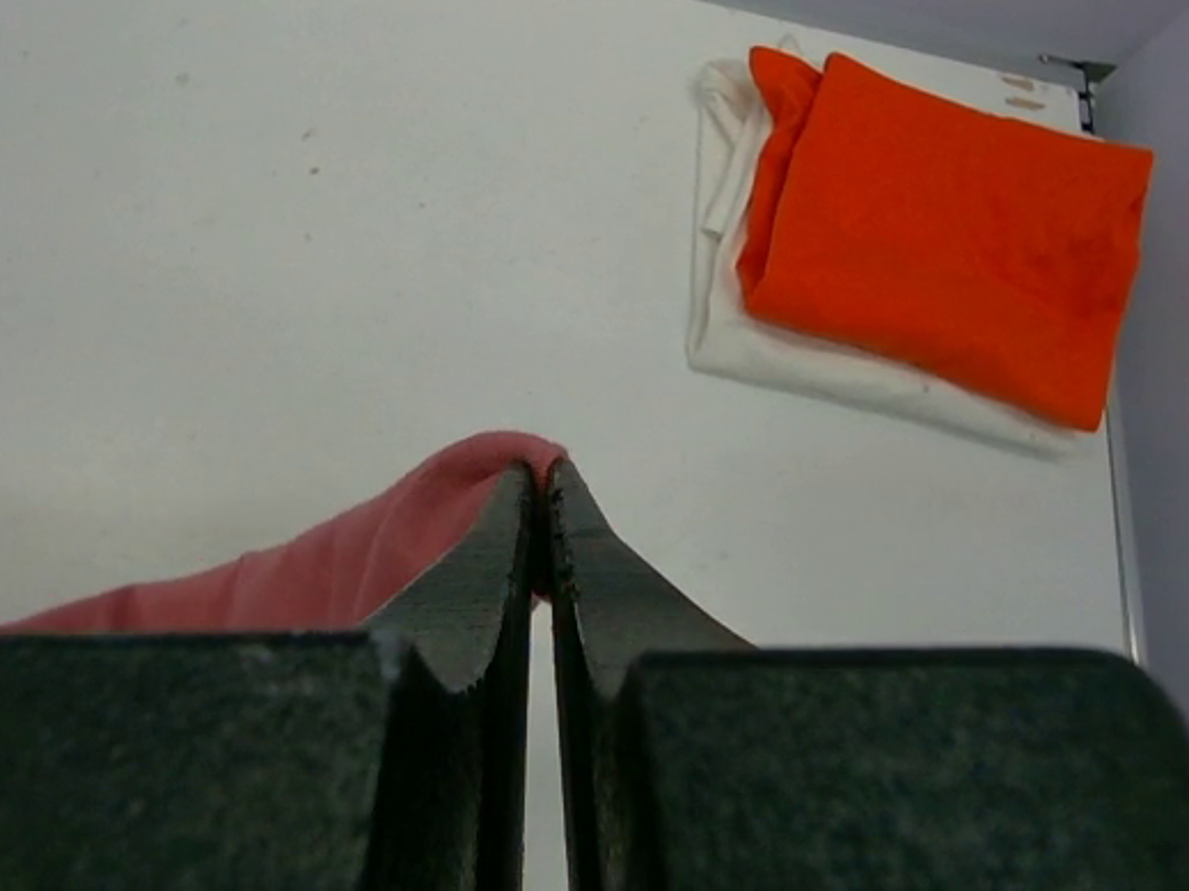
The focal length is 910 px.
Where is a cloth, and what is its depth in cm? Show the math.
Position in the image: (954, 239)
Edge pixels: (782, 187), (1127, 295)
Apparent span = √((1127 - 782)² + (295 - 187)²) = 362 px
True span ≈ 22.2 cm
Depth = focal length × true span / apparent span = 910 × 22.2 / 362 = 55.8 cm
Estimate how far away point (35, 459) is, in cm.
48.0
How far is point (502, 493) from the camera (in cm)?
13.0
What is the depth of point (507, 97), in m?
0.607
